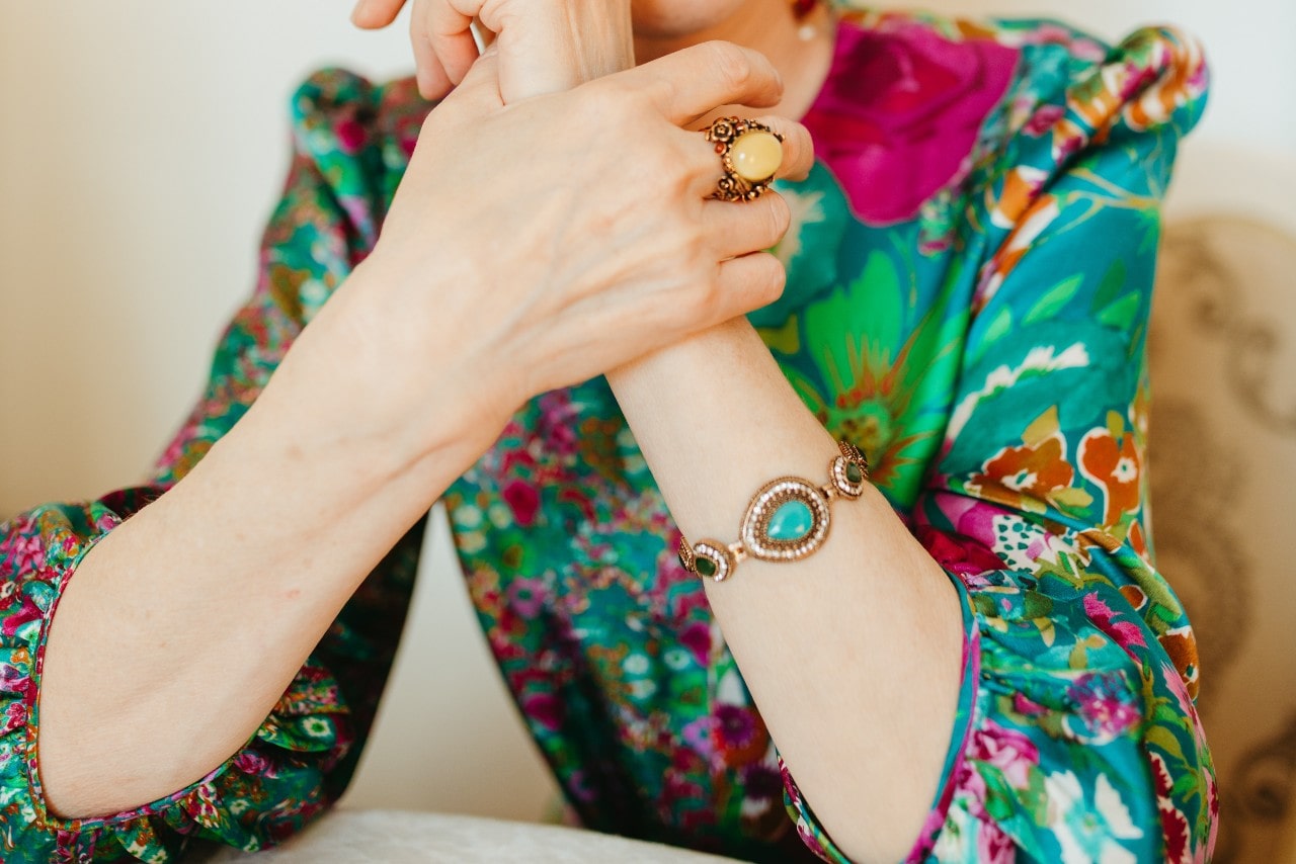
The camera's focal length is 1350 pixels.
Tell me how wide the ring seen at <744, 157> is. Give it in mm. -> 25 mm
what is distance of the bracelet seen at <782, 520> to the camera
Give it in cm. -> 40.8 cm
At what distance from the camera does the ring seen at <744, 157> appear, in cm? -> 41.9 cm
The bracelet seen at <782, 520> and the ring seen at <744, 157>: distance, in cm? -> 11.3 cm
